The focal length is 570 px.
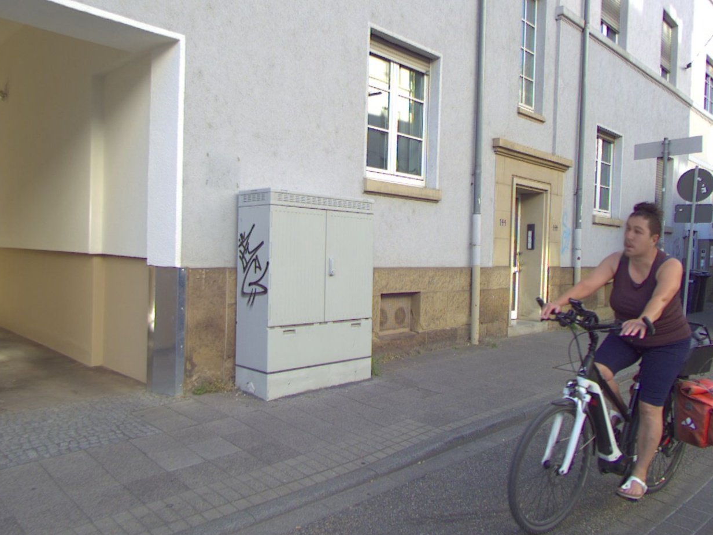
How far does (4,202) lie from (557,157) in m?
8.92

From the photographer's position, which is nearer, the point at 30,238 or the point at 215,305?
the point at 215,305

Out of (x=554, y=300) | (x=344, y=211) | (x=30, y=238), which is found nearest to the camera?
(x=554, y=300)

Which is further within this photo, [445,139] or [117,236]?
[445,139]

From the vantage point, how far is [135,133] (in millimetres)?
5500

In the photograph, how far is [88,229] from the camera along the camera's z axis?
601 cm

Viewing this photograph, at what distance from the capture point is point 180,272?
16.4ft

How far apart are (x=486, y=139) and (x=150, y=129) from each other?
5228 millimetres

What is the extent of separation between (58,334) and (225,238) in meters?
3.03

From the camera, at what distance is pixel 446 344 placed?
802cm

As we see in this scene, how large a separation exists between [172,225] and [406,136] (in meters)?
4.18

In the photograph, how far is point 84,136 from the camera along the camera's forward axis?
6070 mm

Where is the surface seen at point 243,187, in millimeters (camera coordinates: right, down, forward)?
(-1074, -730, 5395)

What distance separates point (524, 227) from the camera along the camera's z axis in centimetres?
1051

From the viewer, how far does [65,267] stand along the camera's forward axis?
672 centimetres

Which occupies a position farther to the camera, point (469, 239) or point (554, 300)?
point (469, 239)

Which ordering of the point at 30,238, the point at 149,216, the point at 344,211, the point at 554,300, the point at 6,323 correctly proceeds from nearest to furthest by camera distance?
the point at 554,300 → the point at 149,216 → the point at 344,211 → the point at 30,238 → the point at 6,323

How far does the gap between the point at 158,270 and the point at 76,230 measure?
1843 mm

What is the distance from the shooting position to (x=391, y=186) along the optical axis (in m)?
7.00

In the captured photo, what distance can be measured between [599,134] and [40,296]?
10.3 metres

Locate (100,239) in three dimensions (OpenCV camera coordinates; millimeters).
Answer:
(-2793, -292, 6083)

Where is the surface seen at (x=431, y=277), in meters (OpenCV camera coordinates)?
(0.99, 0.12, 7.72)

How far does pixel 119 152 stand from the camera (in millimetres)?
5756
